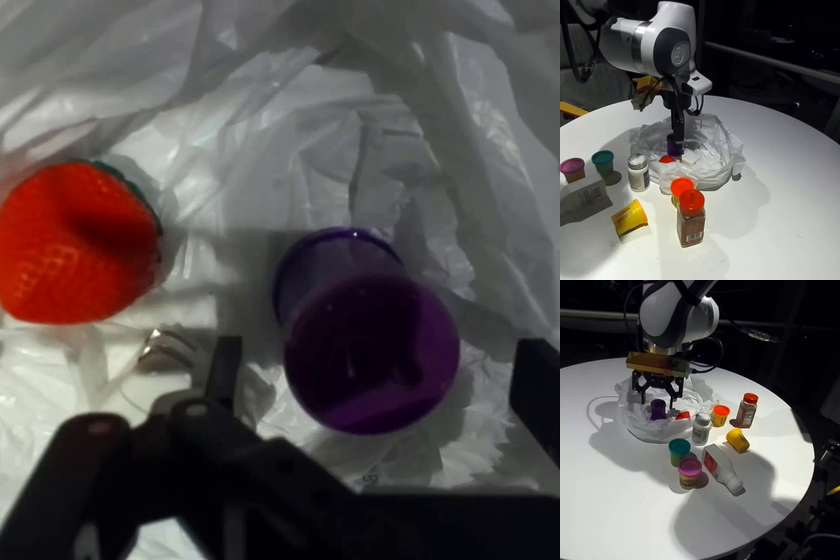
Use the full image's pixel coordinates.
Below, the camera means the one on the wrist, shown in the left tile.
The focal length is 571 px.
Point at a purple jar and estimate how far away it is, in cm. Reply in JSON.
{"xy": [372, 357], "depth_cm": 13.8}
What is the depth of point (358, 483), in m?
0.21
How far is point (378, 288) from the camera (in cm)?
13.6
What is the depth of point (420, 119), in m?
0.17
